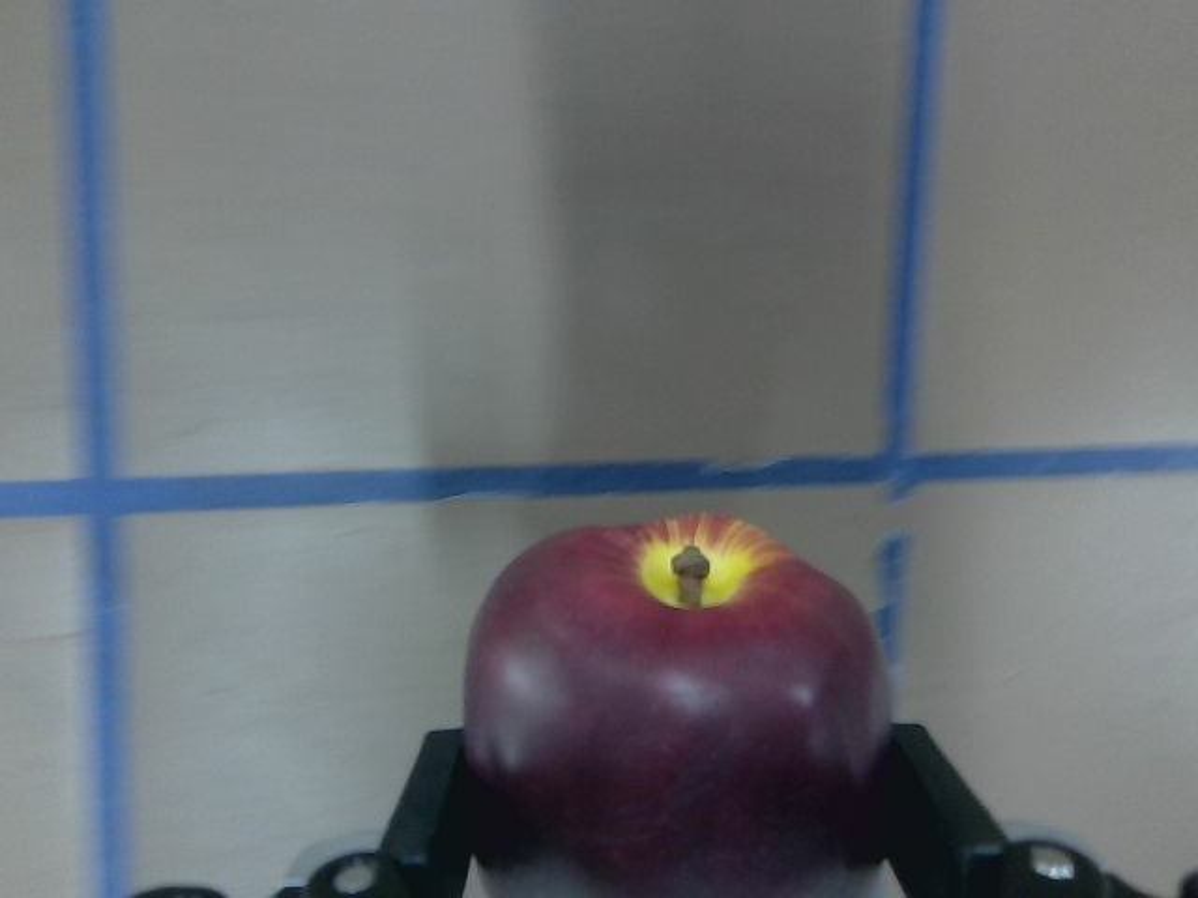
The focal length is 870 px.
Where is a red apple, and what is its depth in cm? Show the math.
Pixel: (680, 693)
Opposite edges: (467, 706), (888, 706)
Apparent size = 888 - 467 = 421 px
Actual size ≈ 7.3 cm
Distance = focal length * actual size / apparent size = 870 * 7.3 / 421 = 15.1 cm
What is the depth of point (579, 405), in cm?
26.6
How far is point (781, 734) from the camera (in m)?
0.137
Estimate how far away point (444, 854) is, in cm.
12.7
